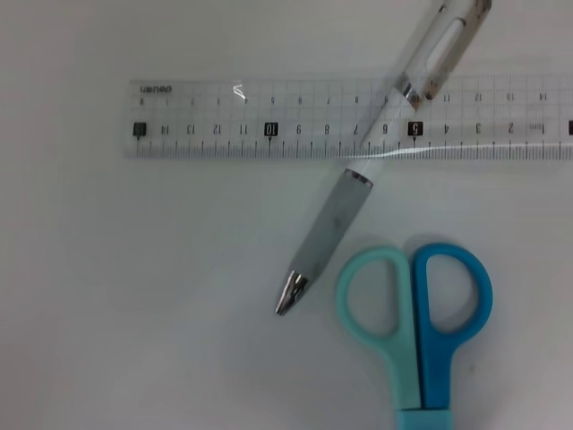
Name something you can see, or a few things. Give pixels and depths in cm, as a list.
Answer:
- pen (358, 188): 18.8 cm

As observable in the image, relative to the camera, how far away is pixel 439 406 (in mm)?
174

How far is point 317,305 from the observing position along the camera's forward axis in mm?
192

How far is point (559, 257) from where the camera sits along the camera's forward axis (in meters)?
0.187

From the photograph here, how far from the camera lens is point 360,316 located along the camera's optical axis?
7.49 inches

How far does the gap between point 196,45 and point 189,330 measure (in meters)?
0.105

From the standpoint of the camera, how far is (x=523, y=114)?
6.97 inches

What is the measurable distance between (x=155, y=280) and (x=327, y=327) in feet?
0.210

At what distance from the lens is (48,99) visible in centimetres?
20.6

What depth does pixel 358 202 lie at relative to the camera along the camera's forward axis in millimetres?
189

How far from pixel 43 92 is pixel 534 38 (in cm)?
18.1

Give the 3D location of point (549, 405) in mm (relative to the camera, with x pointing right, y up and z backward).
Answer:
(86, -63, -183)

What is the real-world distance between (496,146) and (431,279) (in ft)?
0.162

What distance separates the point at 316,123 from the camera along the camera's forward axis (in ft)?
0.628

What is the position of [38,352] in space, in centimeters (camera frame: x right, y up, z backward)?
(-9.2, -4.9, -19.8)
